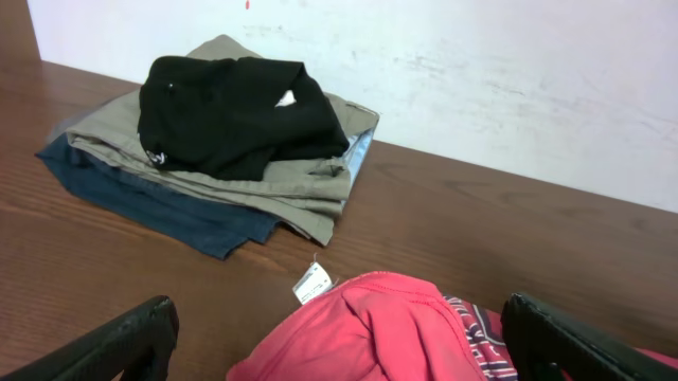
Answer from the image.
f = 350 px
What's the lateral misalignment of the cloth located at (213, 227) relative to the jaws? Answer in cm. Answer: 12.1 cm to the left
How should I move — left/right, up/down — so the gripper aims at the red fabric located at (377, 331)? Answer in cm. Answer: 2.5 cm to the right, 11.9 cm down
How much more forward travel do the fingers need to be level with the white neck tag located at (314, 285)? Answer in cm. Answer: 17.0 cm
Does reaching the white neck tag located at (314, 285) mean moving the hand left or right? Answer: left
Moving forward 14 cm along where it's aimed, does the hand stay short of the cloth located at (213, 227)? Answer: yep
What's the remaining forward stroke to the red fabric located at (377, 331)? Answer in cm. Answer: 9.9 cm
